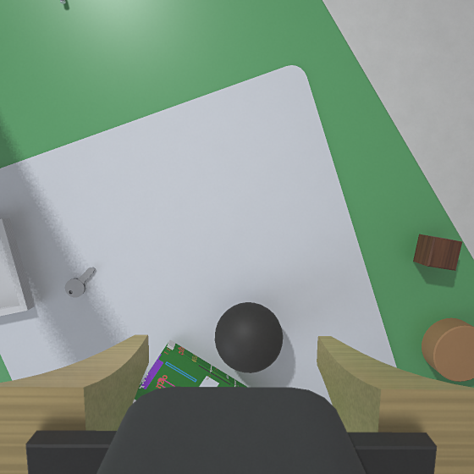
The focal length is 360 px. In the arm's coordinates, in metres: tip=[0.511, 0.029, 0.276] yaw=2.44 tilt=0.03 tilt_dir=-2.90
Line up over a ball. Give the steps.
Ball: at (249, 337)
Going straight down, the gripper lands at: (230, 261)
Offset right in the image ≈ 0.017 m
Offset up in the image ≈ -0.056 m
Image right, in the arm's axes = (cos(yaw), sin(yaw)) = (cos(2.44), sin(2.44)) = (-0.764, 0.645)
Image up, in the arm's axes = (-sin(yaw), cos(yaw)) = (-0.645, -0.764)
Move = offset right × image right + offset up × image up = 0.017 × (-0.764, 0.645) + (-0.056) × (-0.645, -0.764) = (0.023, 0.054) m
Goal = tip + move = (0.511, 0.029) + (0.023, 0.054) = (0.534, 0.083) m
Length of the move = √(0.023² + 0.054²) = 0.059 m
Already lined up (within 0.02 m)? 0.059 ≥ 0.02, so no
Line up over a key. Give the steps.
Key: at (78, 283)
Going straight down, the gripper lands at: (230, 261)
Offset right in the image ≈ -0.157 m
Offset up in the image ≈ -0.024 m
Image right, in the arm's axes = (cos(yaw), sin(yaw)) = (cos(2.44), sin(2.44)) = (-0.764, 0.645)
Image up, in the arm's axes = (-sin(yaw), cos(yaw)) = (-0.645, -0.764)
Move = offset right × image right + offset up × image up = -0.157 × (-0.764, 0.645) + (-0.024) × (-0.645, -0.764) = (0.135, -0.083) m
Goal = tip + move = (0.511, 0.029) + (0.135, -0.083) = (0.646, -0.054) m
Length of the move = √(0.135² + (-0.083)²) = 0.158 m
Already lined up (within 0.02 m)? 0.158 ≥ 0.02, so no
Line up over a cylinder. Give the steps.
Cylinder: at (450, 349)
Going straight down, the gripper lands at: (230, 261)
Offset right in the image ≈ 0.228 m
Offset up in the image ≈ -0.087 m
Image right, in the arm's axes = (cos(yaw), sin(yaw)) = (cos(2.44), sin(2.44)) = (-0.764, 0.645)
Image up, in the arm's axes = (-sin(yaw), cos(yaw)) = (-0.645, -0.764)
Move = offset right × image right + offset up × image up = 0.228 × (-0.764, 0.645) + (-0.087) × (-0.645, -0.764) = (-0.118, 0.214) m
Goal = tip + move = (0.511, 0.029) + (-0.118, 0.214) = (0.393, 0.243) m
Length of the move = √((-0.118)² + 0.214²) = 0.244 m
Already lined up (within 0.02 m)? 0.244 ≥ 0.02, so no
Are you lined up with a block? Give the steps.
Block: at (438, 252)
Going straight down, the gripper lands at: (230, 261)
Offset right in the image ≈ 0.203 m
Offset up in the image ≈ 0.015 m
Image right, in the arm's axes = (cos(yaw), sin(yaw)) = (cos(2.44), sin(2.44)) = (-0.764, 0.645)
Image up, in the arm's axes = (-sin(yaw), cos(yaw)) = (-0.645, -0.764)
Move = offset right × image right + offset up × image up = 0.203 × (-0.764, 0.645) + 0.015 × (-0.645, -0.764) = (-0.165, 0.119) m
Goal = tip + move = (0.511, 0.029) + (-0.165, 0.119) = (0.346, 0.148) m
Length of the move = √((-0.165)² + 0.119²) = 0.203 m
Lined up (within 0.02 m)? 0.203 ≥ 0.02, so no
